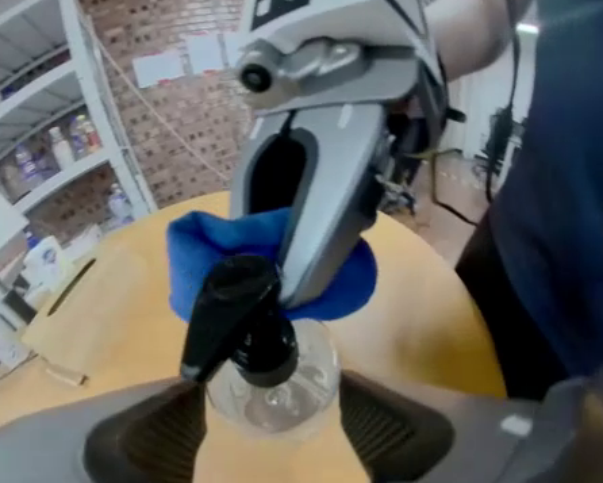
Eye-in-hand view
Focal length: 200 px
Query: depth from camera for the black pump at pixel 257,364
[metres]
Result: 0.071
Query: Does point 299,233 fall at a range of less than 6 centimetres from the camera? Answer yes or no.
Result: No.
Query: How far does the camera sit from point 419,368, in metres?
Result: 0.173
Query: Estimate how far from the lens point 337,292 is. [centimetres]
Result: 12.4
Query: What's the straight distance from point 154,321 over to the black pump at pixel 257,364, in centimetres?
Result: 26.3
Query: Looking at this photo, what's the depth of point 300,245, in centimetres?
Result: 10.1
